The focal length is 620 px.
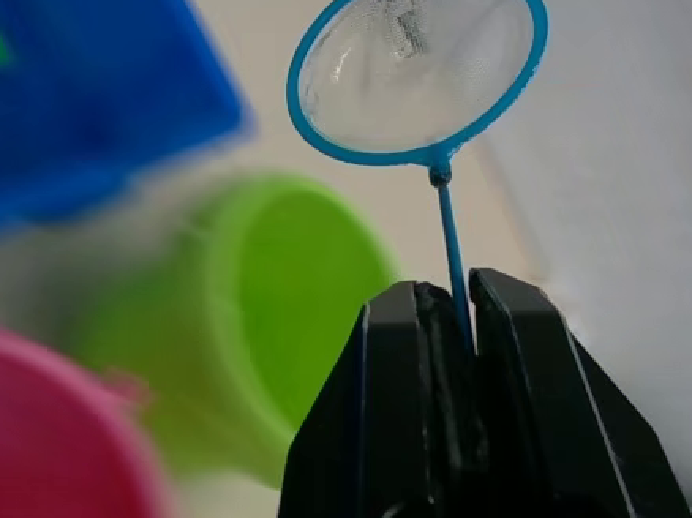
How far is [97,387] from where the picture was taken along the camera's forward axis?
6.57 inches

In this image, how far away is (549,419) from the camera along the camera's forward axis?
0.060 m

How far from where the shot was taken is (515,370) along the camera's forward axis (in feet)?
0.212

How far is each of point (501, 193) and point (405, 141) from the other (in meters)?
0.451

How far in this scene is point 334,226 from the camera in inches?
9.78

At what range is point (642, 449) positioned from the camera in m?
0.059

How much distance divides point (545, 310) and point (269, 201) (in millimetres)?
165

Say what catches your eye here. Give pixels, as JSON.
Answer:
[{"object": "net", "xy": [419, 59]}]

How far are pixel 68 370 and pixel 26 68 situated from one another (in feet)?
0.546

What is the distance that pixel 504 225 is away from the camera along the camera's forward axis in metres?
0.582

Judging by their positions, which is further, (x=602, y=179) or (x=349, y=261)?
(x=602, y=179)

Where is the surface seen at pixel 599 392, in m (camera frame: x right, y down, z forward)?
(0.026, 0.014, 0.063)

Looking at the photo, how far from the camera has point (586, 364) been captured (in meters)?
0.066

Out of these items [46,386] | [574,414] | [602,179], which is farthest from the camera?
[602,179]

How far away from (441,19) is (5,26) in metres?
0.198

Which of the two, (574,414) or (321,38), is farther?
(321,38)

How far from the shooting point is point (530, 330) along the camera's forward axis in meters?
0.069

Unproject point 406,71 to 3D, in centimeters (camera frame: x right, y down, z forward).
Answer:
(1.8, -5.4, 17.4)
